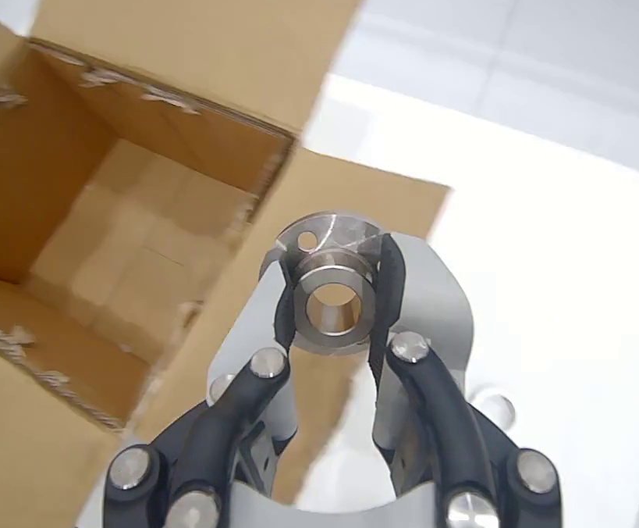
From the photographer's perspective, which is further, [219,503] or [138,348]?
[138,348]

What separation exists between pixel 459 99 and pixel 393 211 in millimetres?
1117

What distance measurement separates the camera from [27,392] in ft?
0.848

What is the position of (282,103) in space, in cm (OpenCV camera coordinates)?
(-2.9, -11.7, 28.5)

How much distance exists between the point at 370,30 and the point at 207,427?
1.497 metres

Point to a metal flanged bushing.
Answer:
(333, 307)

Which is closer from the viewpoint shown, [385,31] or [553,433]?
[553,433]

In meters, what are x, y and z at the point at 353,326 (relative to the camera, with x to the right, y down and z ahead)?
(0.012, 0.024, 0.133)

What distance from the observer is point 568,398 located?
14.07 inches

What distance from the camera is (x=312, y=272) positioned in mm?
127

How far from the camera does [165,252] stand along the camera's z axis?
45.9 centimetres

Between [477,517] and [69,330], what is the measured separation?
1.457 feet

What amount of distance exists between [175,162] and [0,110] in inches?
6.90

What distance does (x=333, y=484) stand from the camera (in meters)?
0.371

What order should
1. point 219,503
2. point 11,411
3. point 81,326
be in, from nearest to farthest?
point 219,503
point 11,411
point 81,326

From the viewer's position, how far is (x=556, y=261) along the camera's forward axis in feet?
1.288

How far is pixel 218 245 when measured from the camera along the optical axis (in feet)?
1.484

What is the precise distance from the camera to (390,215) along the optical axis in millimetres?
244
